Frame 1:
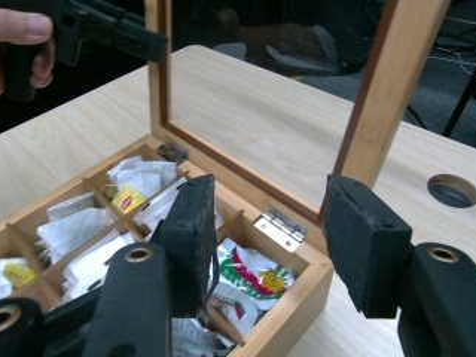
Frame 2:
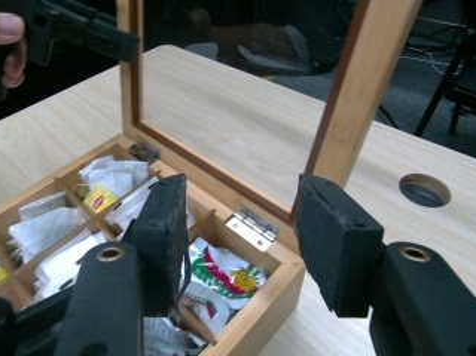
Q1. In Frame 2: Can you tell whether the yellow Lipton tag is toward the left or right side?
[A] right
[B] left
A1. B

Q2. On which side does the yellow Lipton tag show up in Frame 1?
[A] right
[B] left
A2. B

